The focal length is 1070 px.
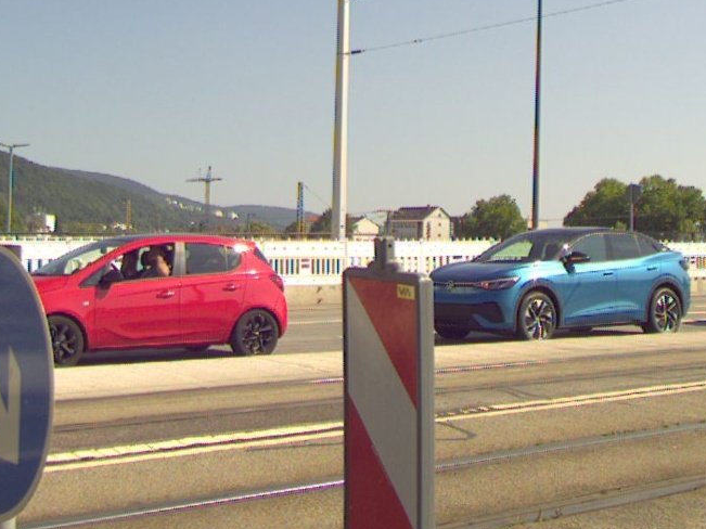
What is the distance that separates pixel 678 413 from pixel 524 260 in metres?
7.05

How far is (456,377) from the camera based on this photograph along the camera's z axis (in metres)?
9.66

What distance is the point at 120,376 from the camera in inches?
361

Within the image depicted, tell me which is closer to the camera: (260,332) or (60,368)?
(60,368)

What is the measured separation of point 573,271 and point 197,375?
760 centimetres

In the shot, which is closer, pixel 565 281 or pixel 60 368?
pixel 60 368

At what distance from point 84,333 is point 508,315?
608cm

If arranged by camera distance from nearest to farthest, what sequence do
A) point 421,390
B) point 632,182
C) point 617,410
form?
1. point 617,410
2. point 421,390
3. point 632,182

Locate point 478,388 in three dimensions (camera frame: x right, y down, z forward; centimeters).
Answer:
(102, 98, 905)

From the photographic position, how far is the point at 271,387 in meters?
8.93

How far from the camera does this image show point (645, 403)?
8.39 metres

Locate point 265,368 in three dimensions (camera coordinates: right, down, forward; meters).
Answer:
(-0.83, 0.92, 9.94)

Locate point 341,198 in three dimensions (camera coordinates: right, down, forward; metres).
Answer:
(-0.35, -1.62, 27.09)

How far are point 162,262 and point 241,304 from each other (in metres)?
1.14

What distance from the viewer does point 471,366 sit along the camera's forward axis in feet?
34.1

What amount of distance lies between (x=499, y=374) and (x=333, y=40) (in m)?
18.4

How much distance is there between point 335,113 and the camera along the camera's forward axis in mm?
27037

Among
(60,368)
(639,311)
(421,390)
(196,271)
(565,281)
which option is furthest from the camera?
(639,311)

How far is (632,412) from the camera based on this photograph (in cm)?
797

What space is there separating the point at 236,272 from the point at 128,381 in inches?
144

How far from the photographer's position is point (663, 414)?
26.1 feet

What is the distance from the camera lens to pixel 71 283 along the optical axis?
37.3ft

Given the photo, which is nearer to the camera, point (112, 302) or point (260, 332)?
point (112, 302)
